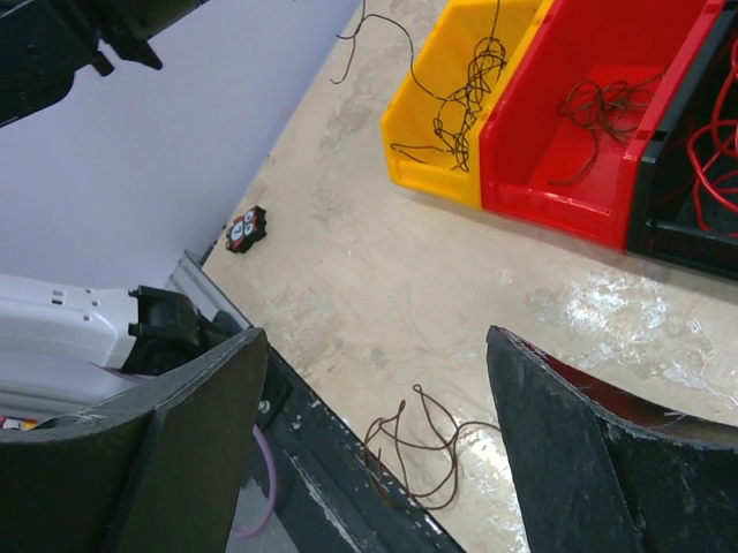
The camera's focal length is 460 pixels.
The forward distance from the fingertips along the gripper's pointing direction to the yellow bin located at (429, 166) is two hundred sixty-nine millimetres.
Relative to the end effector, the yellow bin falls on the right.
